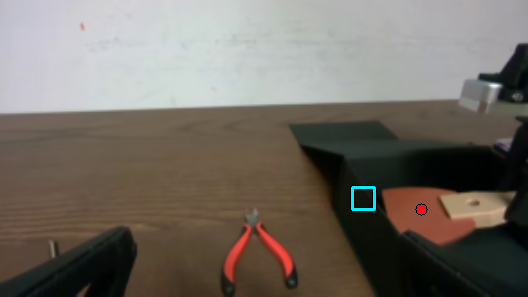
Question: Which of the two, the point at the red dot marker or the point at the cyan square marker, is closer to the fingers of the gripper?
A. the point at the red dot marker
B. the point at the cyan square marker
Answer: B

